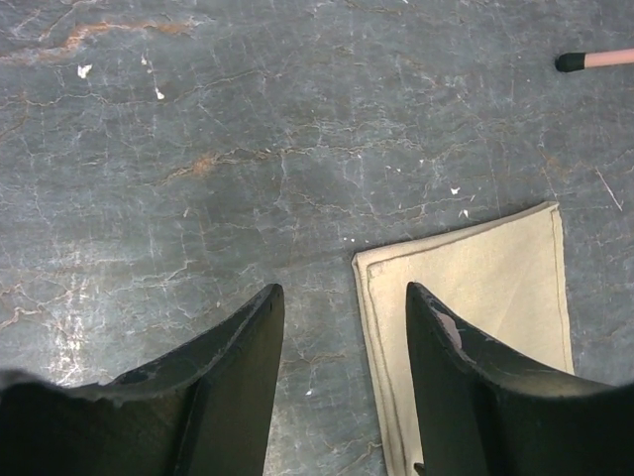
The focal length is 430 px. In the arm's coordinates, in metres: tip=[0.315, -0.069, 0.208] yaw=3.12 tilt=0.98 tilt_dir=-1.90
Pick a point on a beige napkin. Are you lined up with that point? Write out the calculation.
Beige napkin: pixel (488, 267)
Where the gripper would land, going straight down: (239, 270)
Offset right in the image: about 0.243 m
Offset up in the image: about -0.003 m
Image right, in the arm's axes = (cos(yaw), sin(yaw)) = (cos(3.12), sin(3.12)) = (-1.000, 0.022)
Image up, in the arm's axes = (-sin(yaw), cos(yaw)) = (-0.022, -1.000)
Move = offset right * image right + offset up * image up = 0.243 * (-1.000, 0.022) + (-0.003) * (-0.022, -1.000) = (-0.243, 0.008) m
Goal = tip + move = (0.315, -0.069) + (-0.243, 0.008) = (0.072, -0.061) m
Distance to move = sqrt((-0.243)^2 + 0.008^2) = 0.243 m
Lined up (within 0.02 m)? 0.243 >= 0.02, so no
